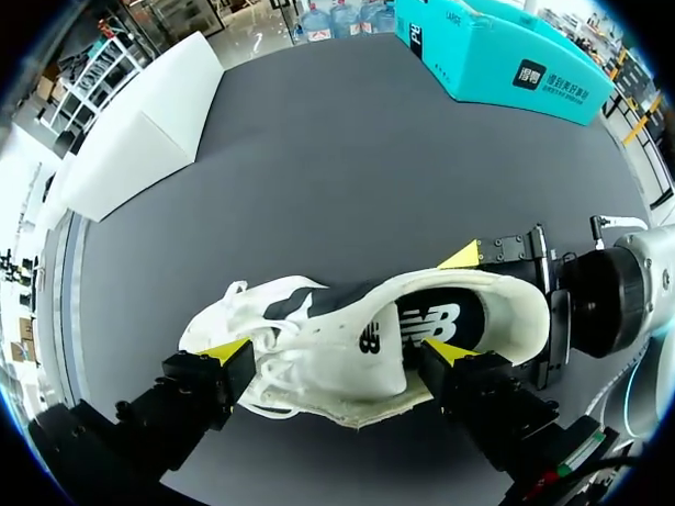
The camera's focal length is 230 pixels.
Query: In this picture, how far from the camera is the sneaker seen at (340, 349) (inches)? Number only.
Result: 4.2
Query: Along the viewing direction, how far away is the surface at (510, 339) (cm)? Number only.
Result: 10.6
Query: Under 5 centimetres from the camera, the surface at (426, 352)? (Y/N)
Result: N
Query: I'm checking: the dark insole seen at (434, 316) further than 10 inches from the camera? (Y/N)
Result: N
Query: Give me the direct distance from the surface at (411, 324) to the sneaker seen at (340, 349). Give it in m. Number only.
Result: 0.075
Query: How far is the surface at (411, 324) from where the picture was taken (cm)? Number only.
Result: 16.0
